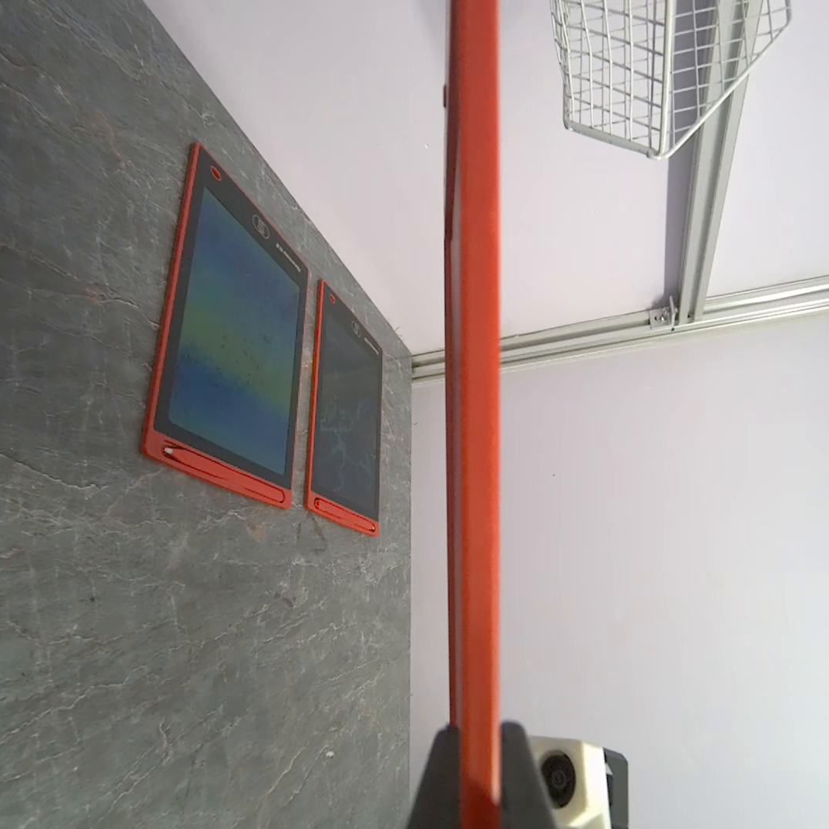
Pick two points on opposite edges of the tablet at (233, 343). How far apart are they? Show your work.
Physical size ≈ 22.4 cm
Endpoints: (215, 484), (253, 202)
Size in pixels = √((253 − 215)² + (484 − 202)²) = 285 px
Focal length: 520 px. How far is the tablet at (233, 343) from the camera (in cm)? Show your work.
Depth = focal length × physical size ÷ size in pixels = 520 × 22.4 ÷ 285 = 40.9 cm
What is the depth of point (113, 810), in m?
0.267
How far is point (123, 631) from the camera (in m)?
0.282
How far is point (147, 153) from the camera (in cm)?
33.3
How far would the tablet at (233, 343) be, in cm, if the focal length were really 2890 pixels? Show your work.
Depth = focal length × physical size ÷ size in pixels = 2890 × 22.4 ÷ 285 = 227.1 cm
